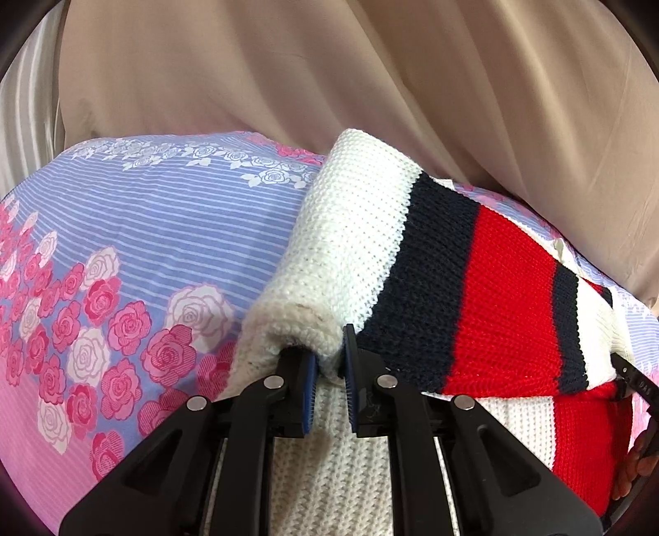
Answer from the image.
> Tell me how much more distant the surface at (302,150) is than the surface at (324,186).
6.7 inches
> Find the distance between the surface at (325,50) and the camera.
8.1 inches
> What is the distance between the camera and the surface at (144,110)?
10.4 inches
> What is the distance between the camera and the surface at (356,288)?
4.8 inches
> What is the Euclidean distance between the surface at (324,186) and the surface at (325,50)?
8.1 inches
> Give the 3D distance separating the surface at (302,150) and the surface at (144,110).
11.0 inches
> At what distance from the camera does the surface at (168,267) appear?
5.1 inches
